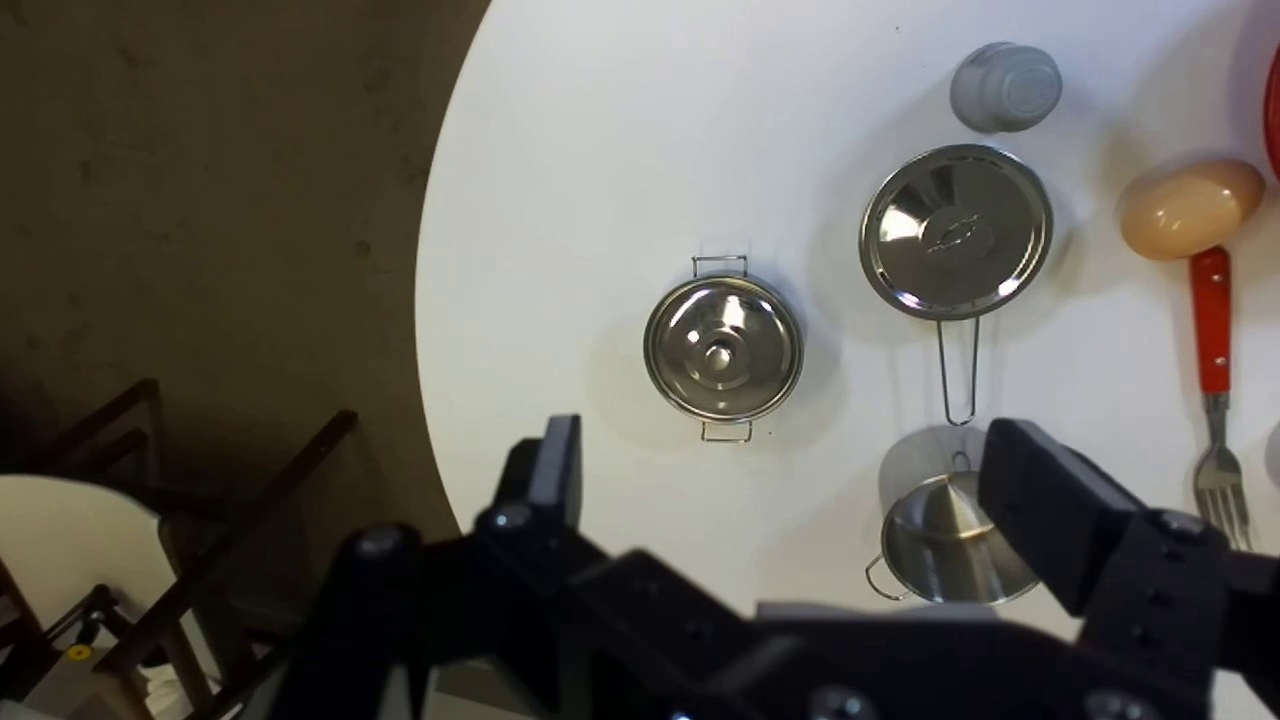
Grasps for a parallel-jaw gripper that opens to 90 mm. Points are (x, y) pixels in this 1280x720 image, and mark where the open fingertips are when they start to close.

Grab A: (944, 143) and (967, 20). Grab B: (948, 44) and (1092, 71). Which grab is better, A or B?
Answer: B

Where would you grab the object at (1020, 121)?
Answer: [[983, 149], [1019, 26]]

